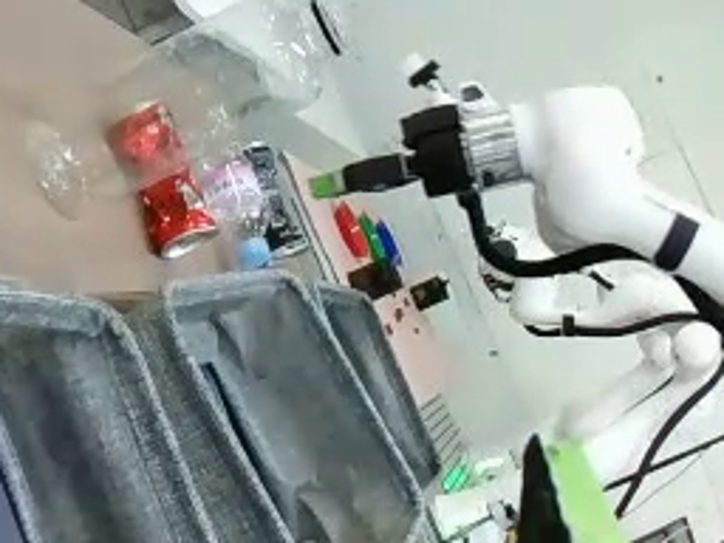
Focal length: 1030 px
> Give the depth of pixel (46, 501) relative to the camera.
18.8 inches.
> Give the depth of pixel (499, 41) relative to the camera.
129.9 inches.
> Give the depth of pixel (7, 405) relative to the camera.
18.8 inches.
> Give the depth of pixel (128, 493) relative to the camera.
18.5 inches.
